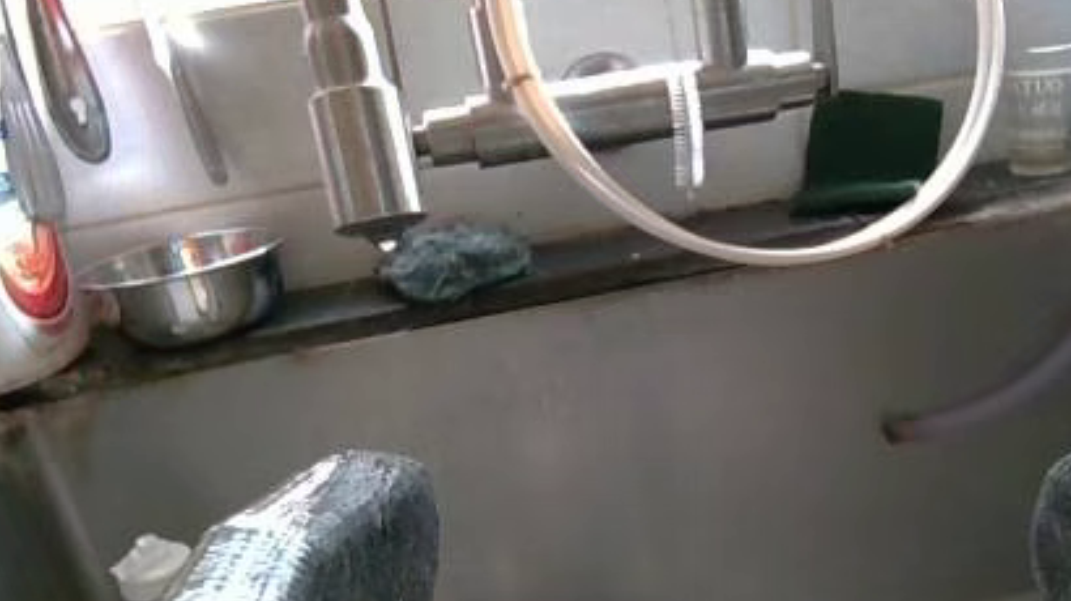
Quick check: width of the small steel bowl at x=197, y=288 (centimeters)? 7
